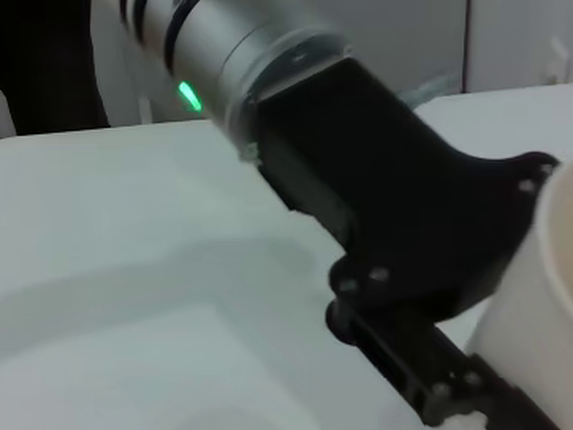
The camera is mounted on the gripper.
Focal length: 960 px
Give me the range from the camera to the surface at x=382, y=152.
32.3 centimeters
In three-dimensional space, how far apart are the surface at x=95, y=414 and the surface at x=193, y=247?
15.7 centimeters
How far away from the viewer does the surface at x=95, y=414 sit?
48.4 centimeters
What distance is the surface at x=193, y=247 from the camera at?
61.3 centimeters
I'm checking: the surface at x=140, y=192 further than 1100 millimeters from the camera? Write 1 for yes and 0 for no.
0
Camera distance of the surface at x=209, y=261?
59.8 centimeters
